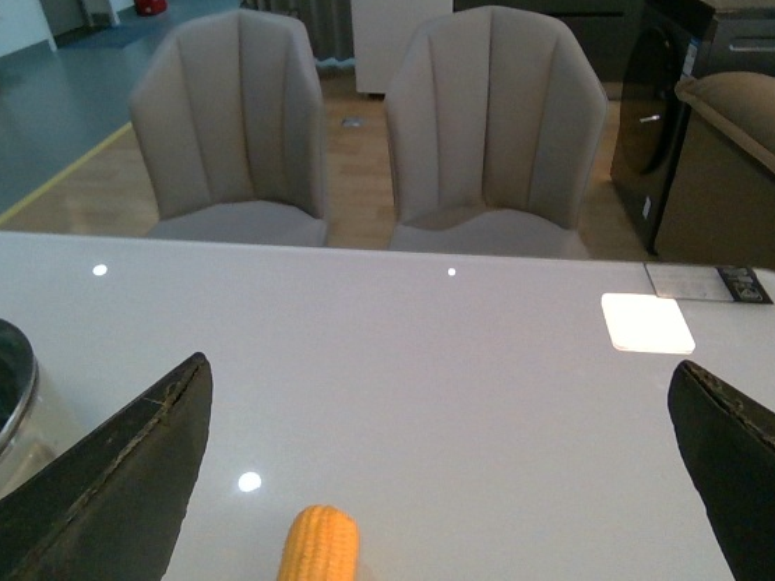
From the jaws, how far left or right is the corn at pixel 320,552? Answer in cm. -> 5.7 centimetres left.
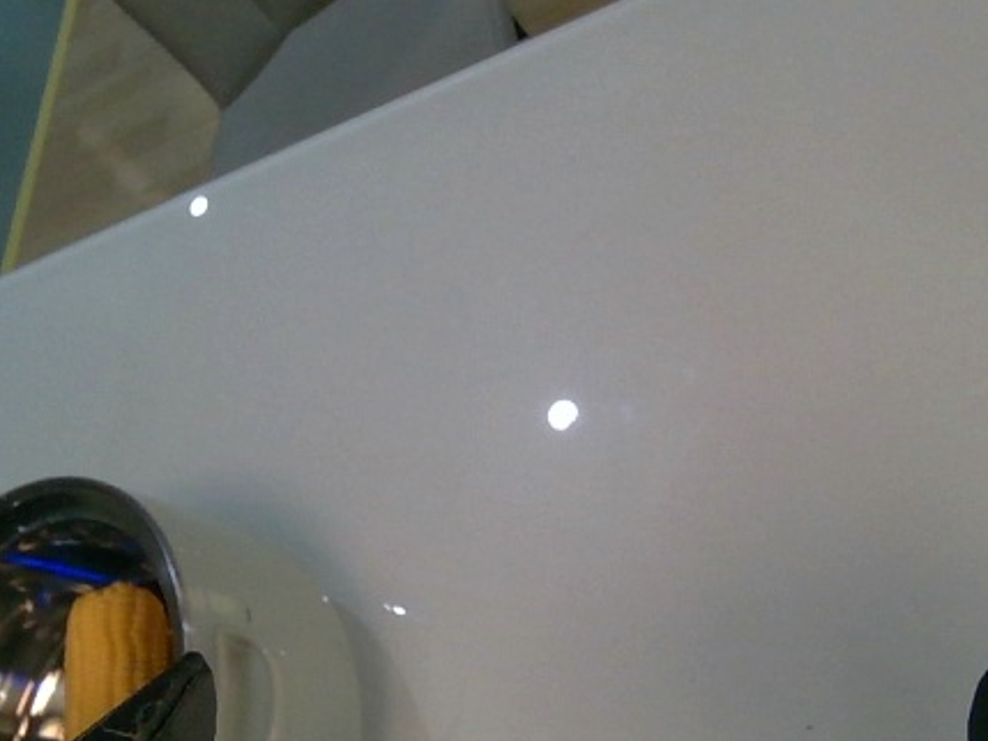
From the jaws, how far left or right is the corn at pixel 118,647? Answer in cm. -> 20.3 centimetres left.
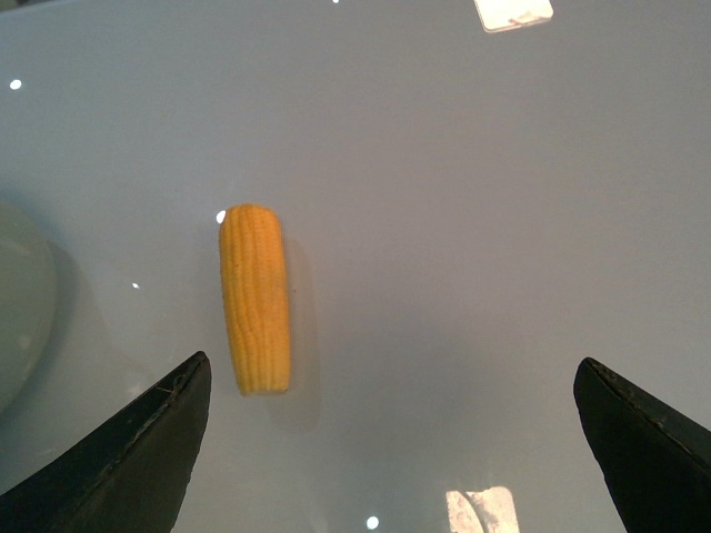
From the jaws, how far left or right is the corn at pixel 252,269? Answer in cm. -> 8.6 centimetres left.
